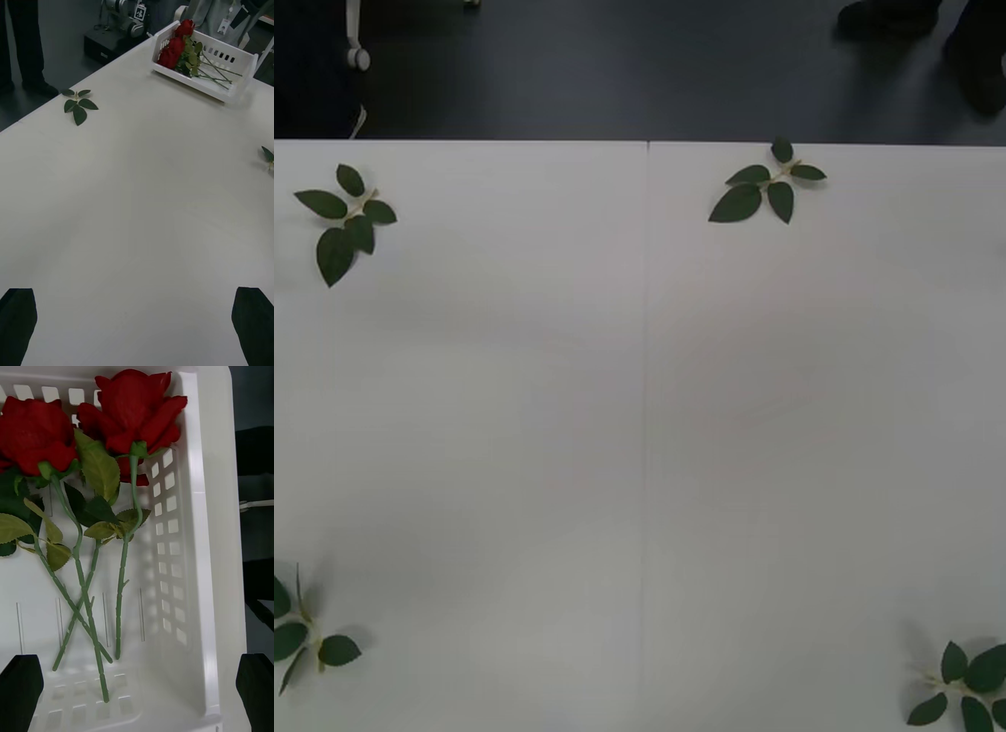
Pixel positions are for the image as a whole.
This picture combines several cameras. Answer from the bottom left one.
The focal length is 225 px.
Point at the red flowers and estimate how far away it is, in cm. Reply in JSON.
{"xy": [122, 418], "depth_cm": 19.3}
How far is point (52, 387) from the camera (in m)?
0.215
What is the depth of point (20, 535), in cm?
24.7
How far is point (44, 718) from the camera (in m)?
0.232
